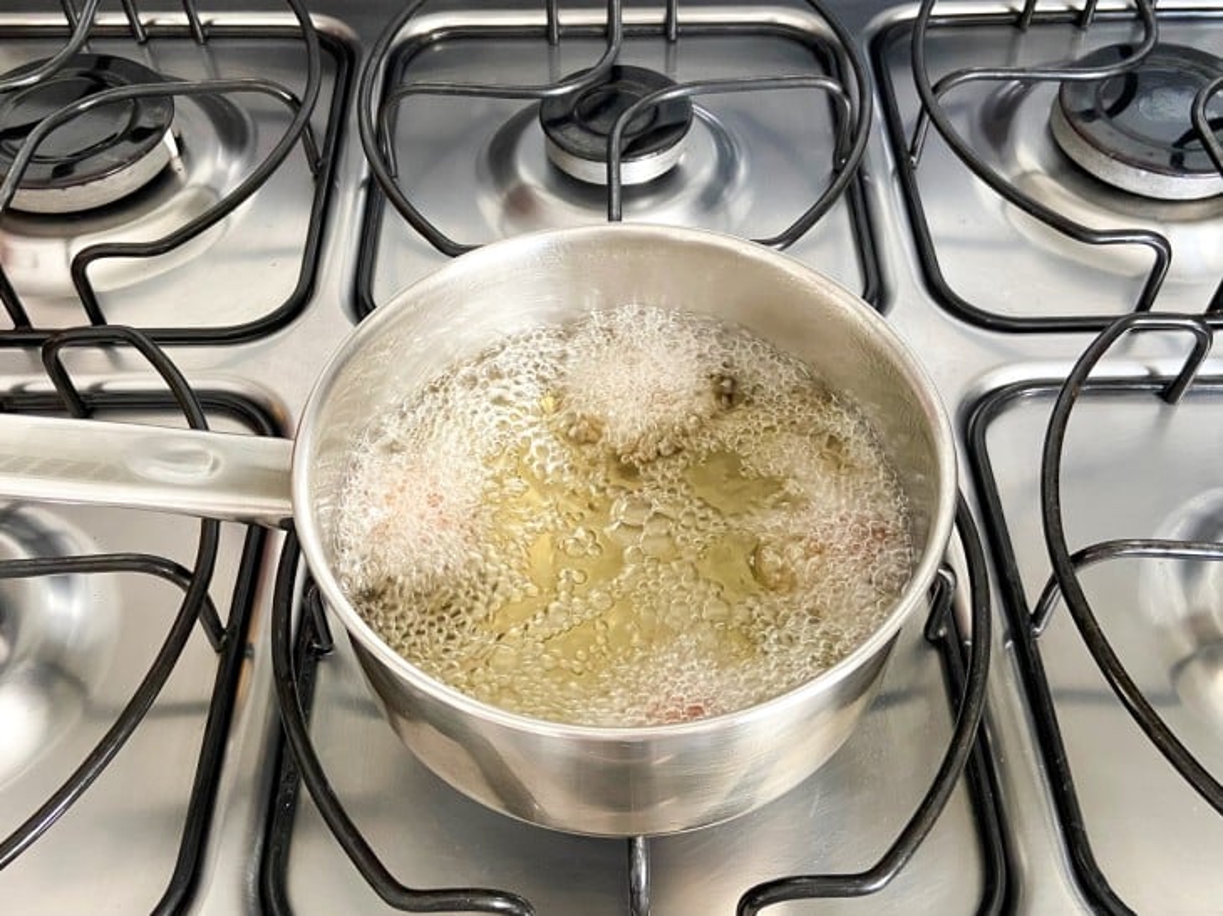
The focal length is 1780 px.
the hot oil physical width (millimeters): 168
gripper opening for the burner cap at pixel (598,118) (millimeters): 53
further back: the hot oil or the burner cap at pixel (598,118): burner cap
